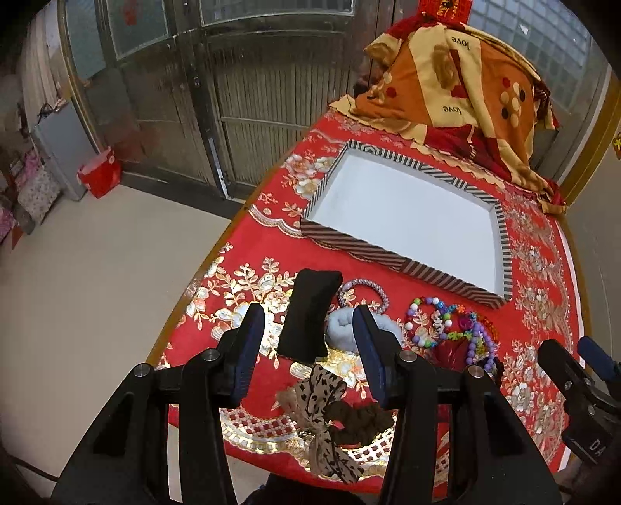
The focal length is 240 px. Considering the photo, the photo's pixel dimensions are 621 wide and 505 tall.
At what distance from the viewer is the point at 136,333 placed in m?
1.004

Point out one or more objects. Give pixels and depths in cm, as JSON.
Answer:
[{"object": "brown scrunchie", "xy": [357, 421], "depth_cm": 19.7}, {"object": "leopard-print ribbon bow", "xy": [322, 411], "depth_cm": 18.6}]

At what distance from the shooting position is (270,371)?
241 mm

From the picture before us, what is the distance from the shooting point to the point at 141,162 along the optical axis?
4.931 ft

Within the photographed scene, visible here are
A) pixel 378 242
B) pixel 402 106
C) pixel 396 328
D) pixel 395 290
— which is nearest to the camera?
pixel 396 328

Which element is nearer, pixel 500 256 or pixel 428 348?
pixel 428 348

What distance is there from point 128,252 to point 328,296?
1.577m

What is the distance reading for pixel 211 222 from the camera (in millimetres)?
1394

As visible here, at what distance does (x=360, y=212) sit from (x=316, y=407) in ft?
0.919

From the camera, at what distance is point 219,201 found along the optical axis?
1.486 m

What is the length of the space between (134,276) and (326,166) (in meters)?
1.355

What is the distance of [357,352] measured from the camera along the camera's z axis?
250 millimetres

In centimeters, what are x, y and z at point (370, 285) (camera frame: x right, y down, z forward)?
(7.9, 4.0, 29.2)

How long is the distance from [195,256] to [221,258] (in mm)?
1096

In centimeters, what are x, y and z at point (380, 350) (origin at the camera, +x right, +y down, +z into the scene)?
(2.8, 3.7, 8.4)

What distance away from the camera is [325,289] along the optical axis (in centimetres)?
25.6

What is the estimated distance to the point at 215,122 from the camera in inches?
41.13

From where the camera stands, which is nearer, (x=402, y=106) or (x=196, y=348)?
(x=196, y=348)
